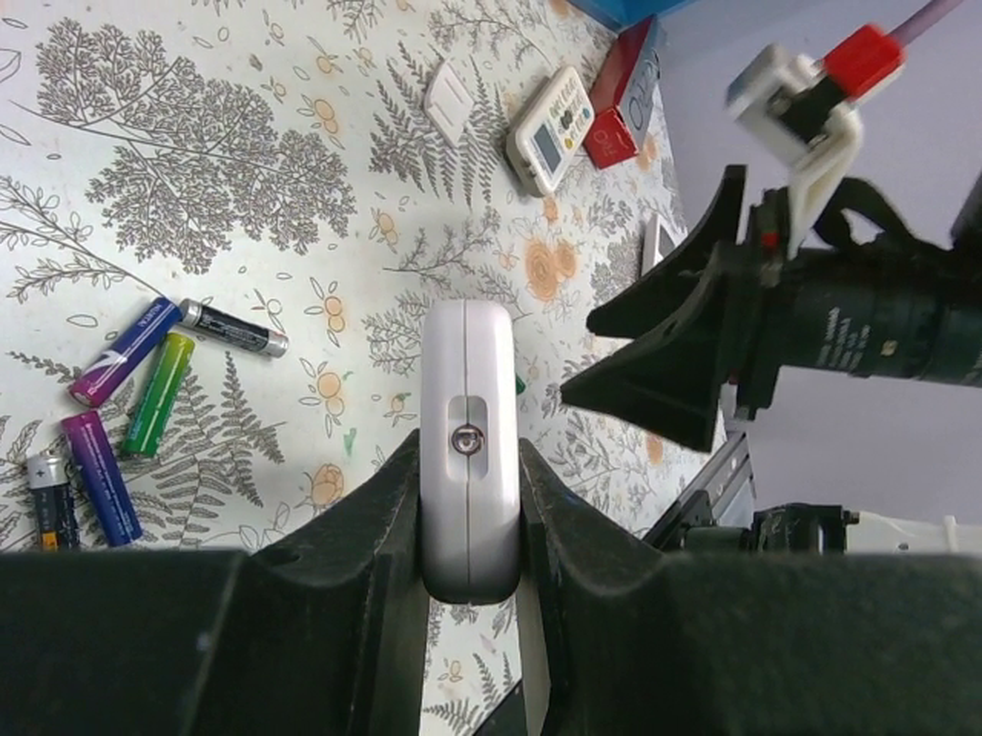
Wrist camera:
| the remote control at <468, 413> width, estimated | 16 millimetres |
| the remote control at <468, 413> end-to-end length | 52 millimetres |
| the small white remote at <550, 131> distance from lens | 421 millimetres |
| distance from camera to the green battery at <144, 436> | 194 millimetres |
